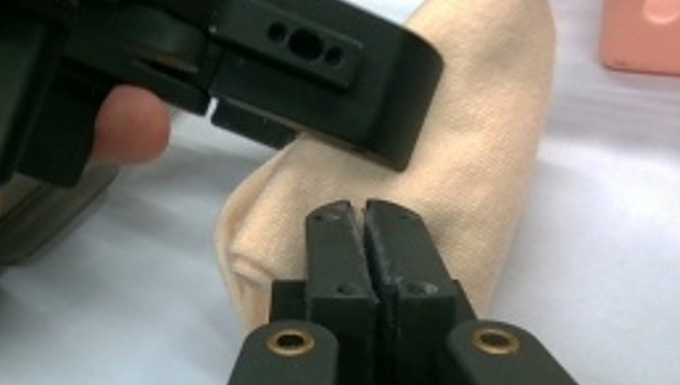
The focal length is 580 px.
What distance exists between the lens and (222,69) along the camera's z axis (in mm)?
97

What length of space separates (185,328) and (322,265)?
6.5 centimetres

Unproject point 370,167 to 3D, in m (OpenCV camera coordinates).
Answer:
(0.005, -0.004, 0.104)

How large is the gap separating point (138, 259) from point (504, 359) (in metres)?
0.111

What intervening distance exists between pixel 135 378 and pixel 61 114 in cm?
6.1

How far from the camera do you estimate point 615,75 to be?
168 millimetres

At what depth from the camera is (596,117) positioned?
6.15 inches

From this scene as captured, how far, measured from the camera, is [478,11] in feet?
0.352

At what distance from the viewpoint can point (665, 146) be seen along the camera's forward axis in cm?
14.5

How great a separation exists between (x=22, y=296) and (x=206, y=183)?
0.190 ft

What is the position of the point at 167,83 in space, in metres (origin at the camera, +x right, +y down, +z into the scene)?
(-0.042, -0.026, 0.139)

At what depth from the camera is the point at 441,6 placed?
0.109 meters

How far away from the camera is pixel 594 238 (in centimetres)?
12.9

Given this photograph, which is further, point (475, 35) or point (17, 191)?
point (17, 191)

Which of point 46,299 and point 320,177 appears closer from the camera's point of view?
point 320,177

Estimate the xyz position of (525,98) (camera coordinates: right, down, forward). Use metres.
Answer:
(0.035, -0.018, 0.111)

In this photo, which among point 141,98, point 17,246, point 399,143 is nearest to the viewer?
point 399,143

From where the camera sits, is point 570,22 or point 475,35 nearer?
point 475,35

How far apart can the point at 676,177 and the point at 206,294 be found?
0.373ft

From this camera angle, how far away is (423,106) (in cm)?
9.8

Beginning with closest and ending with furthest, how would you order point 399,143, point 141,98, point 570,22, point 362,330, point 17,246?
1. point 362,330
2. point 399,143
3. point 141,98
4. point 17,246
5. point 570,22

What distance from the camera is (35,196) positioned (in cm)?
16.9
